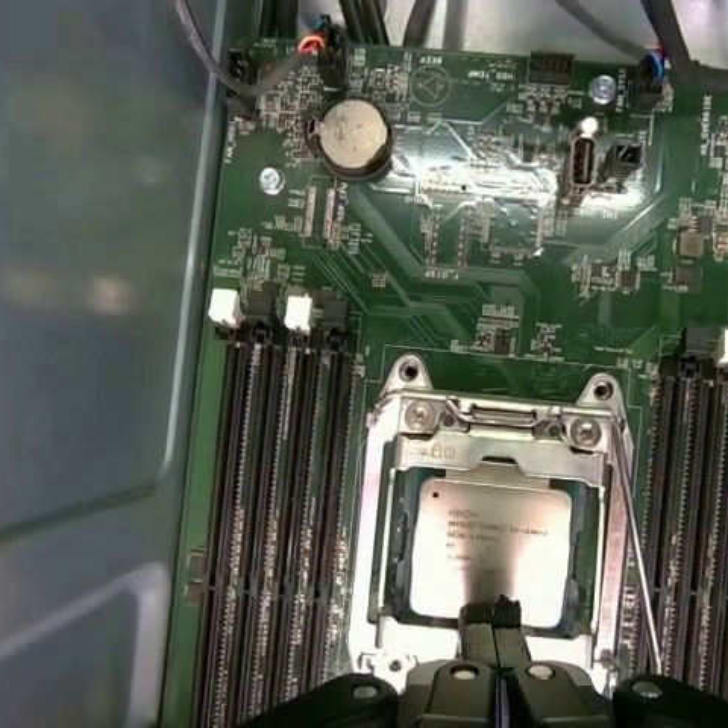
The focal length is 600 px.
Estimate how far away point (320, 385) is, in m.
0.172
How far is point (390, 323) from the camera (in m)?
0.175
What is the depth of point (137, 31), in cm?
13.7
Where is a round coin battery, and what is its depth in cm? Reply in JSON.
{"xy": [351, 138], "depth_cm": 17.0}
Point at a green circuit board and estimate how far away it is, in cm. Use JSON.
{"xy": [490, 258], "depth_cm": 17.4}
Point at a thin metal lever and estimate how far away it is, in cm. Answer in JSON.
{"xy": [640, 577], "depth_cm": 16.8}
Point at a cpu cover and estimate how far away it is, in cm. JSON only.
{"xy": [490, 443], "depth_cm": 16.6}
